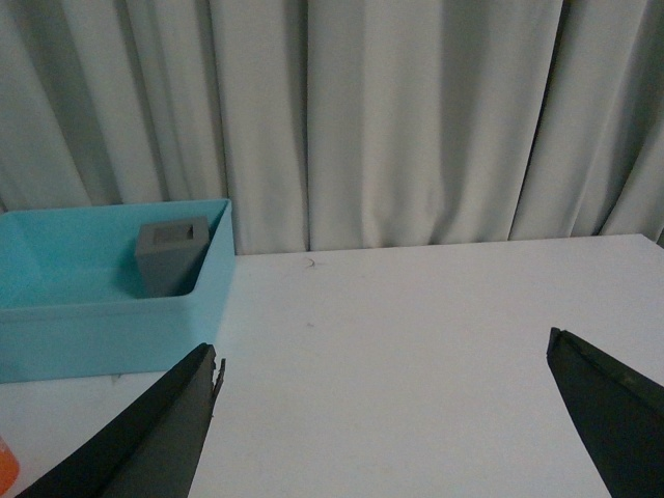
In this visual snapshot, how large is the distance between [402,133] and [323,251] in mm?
217

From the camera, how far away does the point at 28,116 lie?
52.2 cm

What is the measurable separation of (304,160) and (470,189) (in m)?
0.252

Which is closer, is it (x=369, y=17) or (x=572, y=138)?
(x=369, y=17)

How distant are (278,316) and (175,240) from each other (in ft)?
0.538

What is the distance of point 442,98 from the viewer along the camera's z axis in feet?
1.836

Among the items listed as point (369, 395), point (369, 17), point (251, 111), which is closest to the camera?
point (369, 395)

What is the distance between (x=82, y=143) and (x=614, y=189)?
802mm

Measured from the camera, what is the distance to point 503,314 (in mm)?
522

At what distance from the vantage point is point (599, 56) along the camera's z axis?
0.518 meters

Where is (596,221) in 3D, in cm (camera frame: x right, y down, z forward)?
(43.9, -5.4, 68.3)

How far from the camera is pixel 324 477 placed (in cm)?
34.7

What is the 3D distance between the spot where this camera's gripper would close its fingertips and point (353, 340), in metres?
0.398

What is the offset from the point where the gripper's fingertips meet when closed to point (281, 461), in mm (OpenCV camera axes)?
(-52, 160, 261)

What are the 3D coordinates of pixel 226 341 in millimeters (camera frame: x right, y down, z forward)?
(-126, 105, 492)

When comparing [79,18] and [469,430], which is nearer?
[469,430]

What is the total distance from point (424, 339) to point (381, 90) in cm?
31.8

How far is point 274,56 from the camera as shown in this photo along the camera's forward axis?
0.497 m

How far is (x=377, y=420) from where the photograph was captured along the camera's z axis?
0.395 m

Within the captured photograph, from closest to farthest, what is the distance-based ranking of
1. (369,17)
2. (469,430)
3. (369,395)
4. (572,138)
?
(469,430) → (369,395) → (369,17) → (572,138)

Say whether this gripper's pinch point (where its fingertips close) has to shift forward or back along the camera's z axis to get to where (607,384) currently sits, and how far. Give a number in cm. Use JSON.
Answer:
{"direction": "back", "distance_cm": 2.0}

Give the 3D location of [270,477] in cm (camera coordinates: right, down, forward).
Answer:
(-5.3, 19.0, 34.8)

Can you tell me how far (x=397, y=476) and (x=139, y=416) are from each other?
328 mm

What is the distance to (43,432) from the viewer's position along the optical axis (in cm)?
39.1

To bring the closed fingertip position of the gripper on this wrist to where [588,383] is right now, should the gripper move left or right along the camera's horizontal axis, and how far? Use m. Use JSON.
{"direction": "right", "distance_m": 0.046}

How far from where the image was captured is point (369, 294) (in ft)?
1.856
